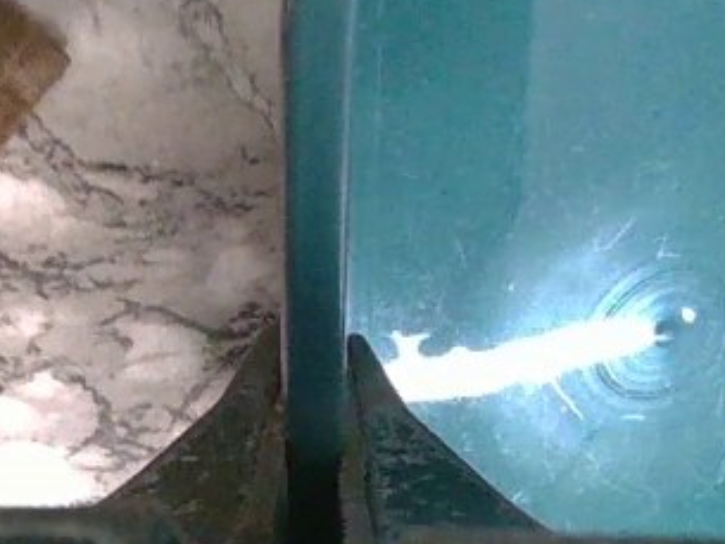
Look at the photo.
In camera coordinates, pixel <62, 540> has a depth of thirty-six millimetres.
A straight line from pixel <590, 186> to pixel <79, 481> would be one hundred twenty-nine millimetres long.
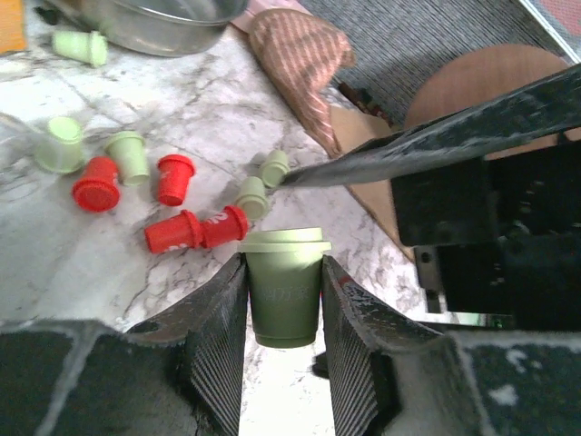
In camera coordinates, pixel <186, 32> has a depth of four hundred twelve millimetres.
A straight line from pixel <561, 36> to pixel <519, 315> would be six hundred seventeen millimetres long.
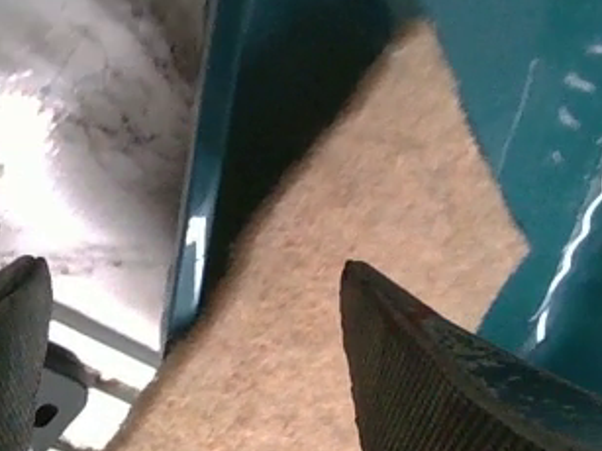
In camera coordinates, pixel <218, 389> has a depth of one hundred seventy millimetres.
A straight line from pixel <218, 389> to pixel <591, 297> would be one hundred fifty-two millimetres long.
